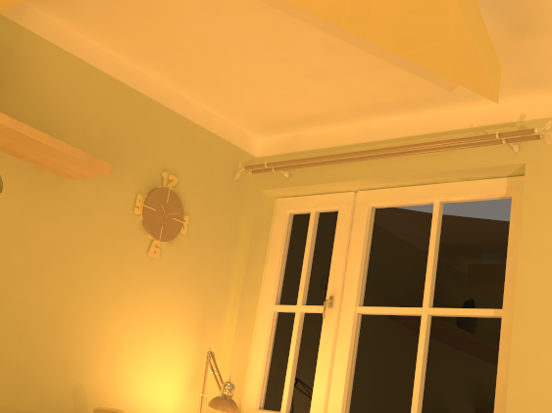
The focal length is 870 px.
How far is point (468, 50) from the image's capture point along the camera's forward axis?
3047mm

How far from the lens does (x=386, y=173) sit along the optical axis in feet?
13.9

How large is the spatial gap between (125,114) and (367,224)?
132 cm

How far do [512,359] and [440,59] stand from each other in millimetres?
1260

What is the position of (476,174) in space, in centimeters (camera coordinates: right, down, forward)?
(90, -14, 403)

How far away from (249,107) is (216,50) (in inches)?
24.0

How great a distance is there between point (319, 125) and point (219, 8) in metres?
1.19

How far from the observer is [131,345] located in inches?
159

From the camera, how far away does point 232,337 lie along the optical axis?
14.8ft

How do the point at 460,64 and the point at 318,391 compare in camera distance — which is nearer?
the point at 460,64

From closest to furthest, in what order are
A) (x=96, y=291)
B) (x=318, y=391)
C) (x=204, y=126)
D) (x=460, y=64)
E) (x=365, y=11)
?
(x=365, y=11) → (x=460, y=64) → (x=96, y=291) → (x=318, y=391) → (x=204, y=126)

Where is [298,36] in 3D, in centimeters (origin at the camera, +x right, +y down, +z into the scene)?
(9, -71, 364)

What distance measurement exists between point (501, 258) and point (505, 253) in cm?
3

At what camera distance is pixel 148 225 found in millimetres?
4145

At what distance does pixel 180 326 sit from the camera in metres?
4.30

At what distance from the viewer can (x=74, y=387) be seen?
3.77 meters

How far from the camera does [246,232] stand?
470 cm

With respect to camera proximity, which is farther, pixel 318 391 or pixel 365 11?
pixel 318 391

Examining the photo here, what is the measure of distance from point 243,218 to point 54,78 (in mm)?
1381

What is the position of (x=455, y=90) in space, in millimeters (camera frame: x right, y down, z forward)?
(785, -512, 3920)

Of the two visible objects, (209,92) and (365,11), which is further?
(209,92)

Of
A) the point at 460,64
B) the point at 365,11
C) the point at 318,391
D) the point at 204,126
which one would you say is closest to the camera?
the point at 365,11

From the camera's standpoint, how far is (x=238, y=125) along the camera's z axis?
4698mm
